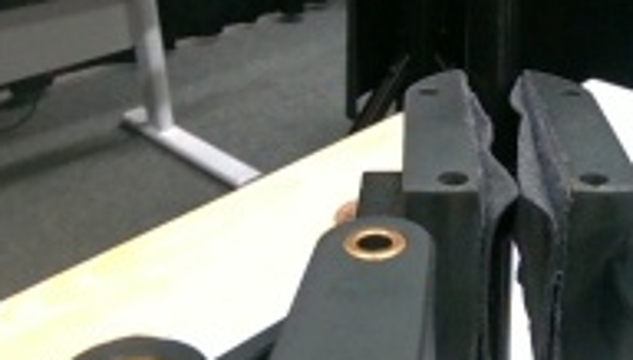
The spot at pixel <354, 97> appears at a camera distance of 156.0 centimeters.
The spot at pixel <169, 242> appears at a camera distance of 42.4 centimeters.
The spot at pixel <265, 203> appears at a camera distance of 45.7 centimeters.
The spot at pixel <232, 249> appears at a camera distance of 41.5 centimeters.
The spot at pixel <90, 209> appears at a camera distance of 163.5 centimeters.
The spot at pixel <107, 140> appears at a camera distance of 192.0 centimeters.
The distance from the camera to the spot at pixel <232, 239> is 42.3 centimeters.
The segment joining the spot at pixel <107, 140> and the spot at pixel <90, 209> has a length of 33.2 centimeters.
